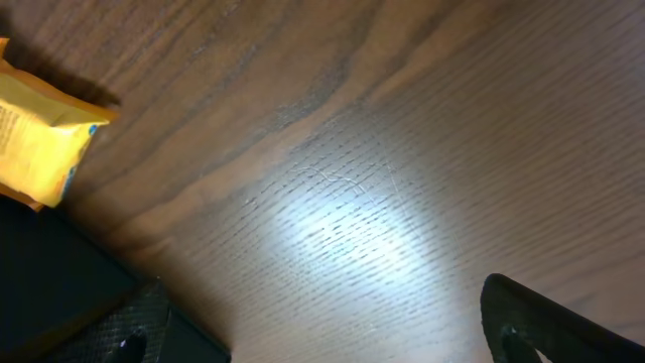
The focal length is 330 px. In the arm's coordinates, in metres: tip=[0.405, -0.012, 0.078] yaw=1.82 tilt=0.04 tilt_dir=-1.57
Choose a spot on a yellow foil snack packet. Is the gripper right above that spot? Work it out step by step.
Yellow foil snack packet: at (50, 121)
Going straight down, the gripper lands at: (326, 177)
Offset right in the image ~ -0.123 m
Offset up in the image ~ 0.035 m
Image right, in the arm's axes = (cos(yaw), sin(yaw)) = (cos(1.82), sin(1.82)) = (-0.247, 0.969)
Image up, in the arm's axes = (-sin(yaw), cos(yaw)) = (-0.969, -0.247)
Move = offset right * image right + offset up * image up = -0.123 * (-0.247, 0.969) + 0.035 * (-0.969, -0.247) = (-0.004, -0.128) m
Target = tip + move = (0.405, -0.012) + (-0.004, -0.128) = (0.401, -0.140) m
Length of the move = sqrt((-0.004)**2 + (-0.128)**2) = 0.128 m
Lined up (within 0.02 m)? 0.128 >= 0.02, so no
